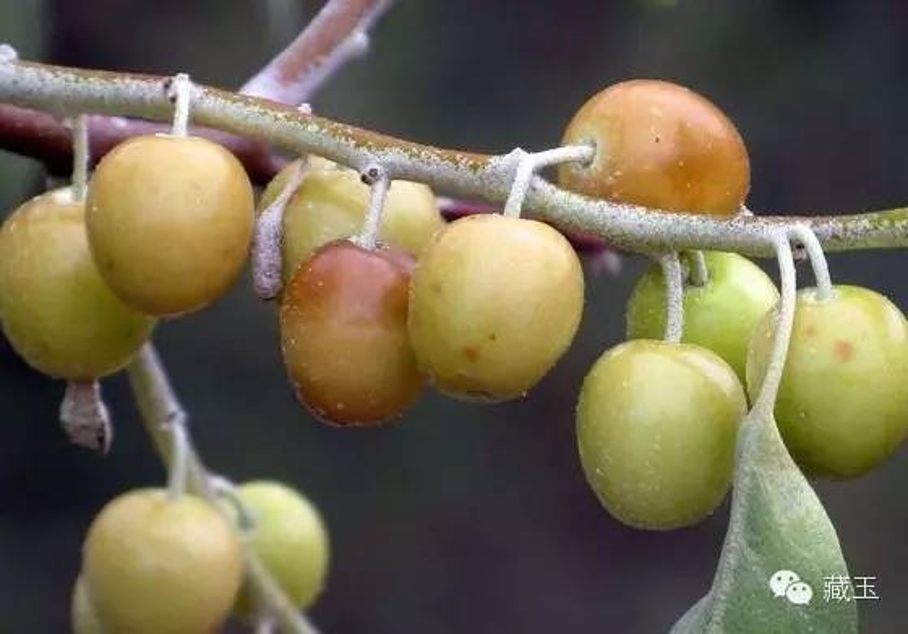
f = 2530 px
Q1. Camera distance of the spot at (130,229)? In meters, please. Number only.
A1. 0.165

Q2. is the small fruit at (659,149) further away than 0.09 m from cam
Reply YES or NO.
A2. YES.

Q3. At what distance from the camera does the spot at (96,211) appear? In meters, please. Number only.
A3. 0.167

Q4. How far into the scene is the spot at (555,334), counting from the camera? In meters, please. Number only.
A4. 0.162

